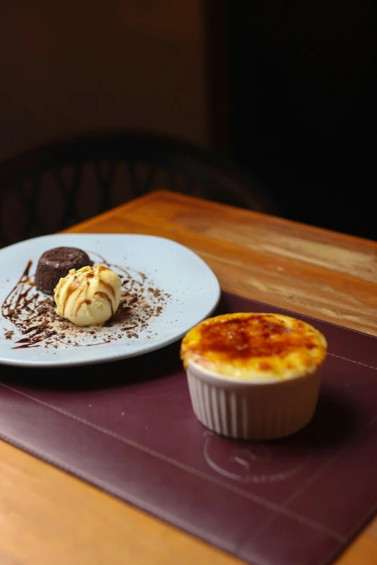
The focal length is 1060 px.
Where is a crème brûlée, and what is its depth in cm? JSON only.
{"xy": [254, 373], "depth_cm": 67.8}
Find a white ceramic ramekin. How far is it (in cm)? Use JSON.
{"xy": [252, 403], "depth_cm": 68.3}
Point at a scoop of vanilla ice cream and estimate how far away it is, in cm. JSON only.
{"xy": [88, 295], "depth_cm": 81.1}
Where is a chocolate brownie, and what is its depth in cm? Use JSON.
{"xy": [58, 266], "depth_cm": 88.0}
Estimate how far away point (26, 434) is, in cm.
71.5
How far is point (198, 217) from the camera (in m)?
1.081
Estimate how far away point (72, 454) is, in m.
0.695
